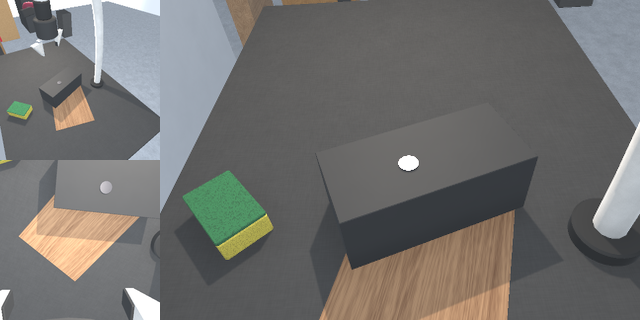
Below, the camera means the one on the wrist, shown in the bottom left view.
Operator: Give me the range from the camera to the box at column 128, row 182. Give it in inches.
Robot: About 15 inches.
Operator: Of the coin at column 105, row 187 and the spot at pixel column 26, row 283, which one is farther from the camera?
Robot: The spot at pixel column 26, row 283.
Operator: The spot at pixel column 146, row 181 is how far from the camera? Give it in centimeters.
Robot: About 37 centimeters.
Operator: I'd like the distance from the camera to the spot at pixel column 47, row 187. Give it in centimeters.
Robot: About 45 centimeters.
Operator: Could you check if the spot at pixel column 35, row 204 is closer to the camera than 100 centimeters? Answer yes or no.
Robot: Yes.
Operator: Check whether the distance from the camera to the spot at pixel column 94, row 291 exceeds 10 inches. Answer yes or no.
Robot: Yes.
